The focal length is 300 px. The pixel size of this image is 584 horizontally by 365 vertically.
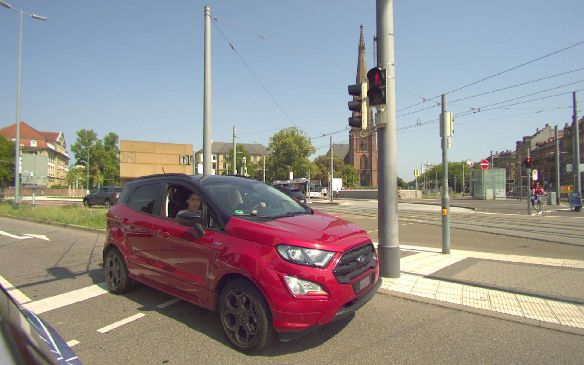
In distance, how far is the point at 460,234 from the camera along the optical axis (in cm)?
950

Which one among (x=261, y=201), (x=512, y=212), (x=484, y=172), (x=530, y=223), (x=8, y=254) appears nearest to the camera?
(x=261, y=201)

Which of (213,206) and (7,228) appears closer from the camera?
(213,206)

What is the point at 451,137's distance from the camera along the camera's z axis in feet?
22.5

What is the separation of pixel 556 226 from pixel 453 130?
8221mm

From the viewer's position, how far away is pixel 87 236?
924cm

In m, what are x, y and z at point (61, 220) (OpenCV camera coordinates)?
(-8.67, 1.43, 11.64)

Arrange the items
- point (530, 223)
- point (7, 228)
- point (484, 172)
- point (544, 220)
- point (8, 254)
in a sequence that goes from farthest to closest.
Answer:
1. point (484, 172)
2. point (544, 220)
3. point (530, 223)
4. point (7, 228)
5. point (8, 254)

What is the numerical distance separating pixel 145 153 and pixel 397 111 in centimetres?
4133

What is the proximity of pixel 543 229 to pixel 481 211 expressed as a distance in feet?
29.0

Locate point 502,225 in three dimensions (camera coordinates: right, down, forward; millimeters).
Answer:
(8368, 1673, 11783)

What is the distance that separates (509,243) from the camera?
793 centimetres

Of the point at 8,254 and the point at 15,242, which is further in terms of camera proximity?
the point at 15,242

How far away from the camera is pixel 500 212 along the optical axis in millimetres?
18372

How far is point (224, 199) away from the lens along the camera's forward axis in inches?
193

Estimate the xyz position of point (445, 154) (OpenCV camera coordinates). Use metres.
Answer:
(3.52, -0.58, 6.75)

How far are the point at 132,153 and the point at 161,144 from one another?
3793 mm

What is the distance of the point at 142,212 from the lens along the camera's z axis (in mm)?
3941

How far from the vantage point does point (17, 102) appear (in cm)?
1836

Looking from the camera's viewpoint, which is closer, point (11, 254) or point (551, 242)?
point (11, 254)

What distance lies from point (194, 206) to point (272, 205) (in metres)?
1.50

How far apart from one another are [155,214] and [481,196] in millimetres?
47228

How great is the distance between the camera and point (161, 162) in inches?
1630
